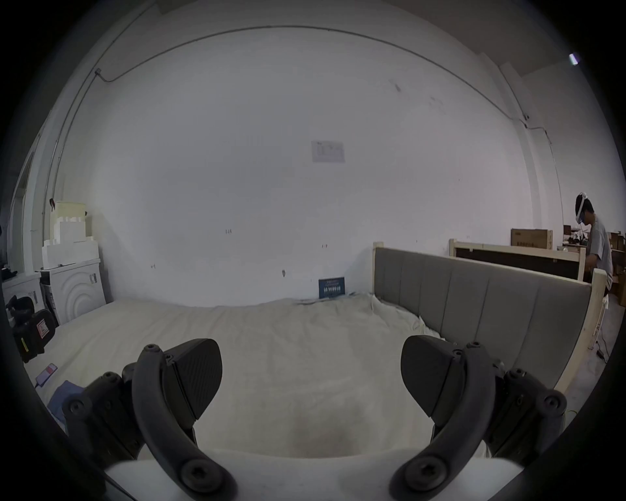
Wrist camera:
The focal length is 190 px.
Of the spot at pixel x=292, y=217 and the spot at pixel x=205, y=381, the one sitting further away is the spot at pixel x=292, y=217.
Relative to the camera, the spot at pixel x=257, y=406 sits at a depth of 14 inches.
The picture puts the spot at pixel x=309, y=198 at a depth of 45 inches.
